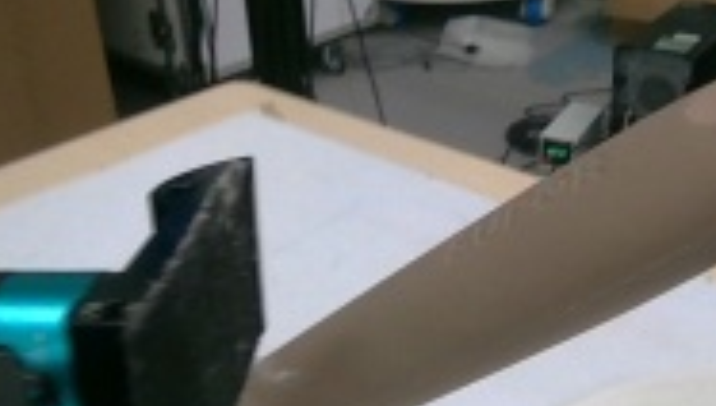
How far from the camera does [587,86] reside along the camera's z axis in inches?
97.06

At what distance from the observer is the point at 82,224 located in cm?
54.3

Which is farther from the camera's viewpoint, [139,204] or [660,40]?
[660,40]

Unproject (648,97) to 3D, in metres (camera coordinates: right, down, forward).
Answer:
(0.600, -0.217, 1.669)

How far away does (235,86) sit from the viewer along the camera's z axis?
0.789m

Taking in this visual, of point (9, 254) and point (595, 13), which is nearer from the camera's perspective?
point (9, 254)

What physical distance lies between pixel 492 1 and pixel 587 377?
9.145ft

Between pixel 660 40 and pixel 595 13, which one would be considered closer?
pixel 660 40

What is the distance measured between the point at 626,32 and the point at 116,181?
95.38 inches

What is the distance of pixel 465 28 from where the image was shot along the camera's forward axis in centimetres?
285.2

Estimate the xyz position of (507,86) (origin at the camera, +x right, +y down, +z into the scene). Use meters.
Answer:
(0.458, -0.357, 2.507)

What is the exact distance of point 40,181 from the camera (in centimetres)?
62.7

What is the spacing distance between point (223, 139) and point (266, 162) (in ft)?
0.194

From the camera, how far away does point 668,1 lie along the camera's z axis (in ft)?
8.335

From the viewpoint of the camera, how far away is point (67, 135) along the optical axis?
2.068m

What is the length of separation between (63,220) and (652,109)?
1392 mm

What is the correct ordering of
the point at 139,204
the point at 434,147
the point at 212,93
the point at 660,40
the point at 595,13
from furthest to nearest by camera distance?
1. the point at 595,13
2. the point at 660,40
3. the point at 212,93
4. the point at 434,147
5. the point at 139,204

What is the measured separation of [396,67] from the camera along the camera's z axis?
2.716 metres

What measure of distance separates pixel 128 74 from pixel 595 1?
1809 millimetres

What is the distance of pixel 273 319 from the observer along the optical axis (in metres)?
0.438

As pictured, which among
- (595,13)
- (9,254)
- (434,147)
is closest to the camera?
(9,254)

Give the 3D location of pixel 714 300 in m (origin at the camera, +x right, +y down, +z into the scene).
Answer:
(0.187, 0.051, 0.425)

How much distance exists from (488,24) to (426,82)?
1.514ft
